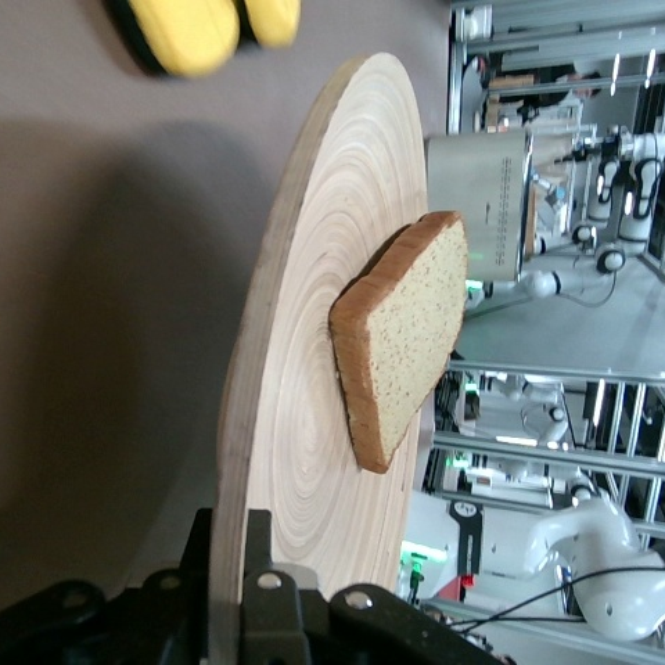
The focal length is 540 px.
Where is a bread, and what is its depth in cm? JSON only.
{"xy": [401, 334], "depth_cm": 27.0}
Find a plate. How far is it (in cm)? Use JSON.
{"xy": [297, 417], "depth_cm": 22.4}
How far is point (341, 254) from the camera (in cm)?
23.8
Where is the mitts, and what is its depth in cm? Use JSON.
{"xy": [200, 25], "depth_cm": 20.9}
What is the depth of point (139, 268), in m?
0.210
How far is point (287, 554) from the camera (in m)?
0.217
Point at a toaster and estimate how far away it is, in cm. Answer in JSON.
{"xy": [477, 187], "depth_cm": 82.6}
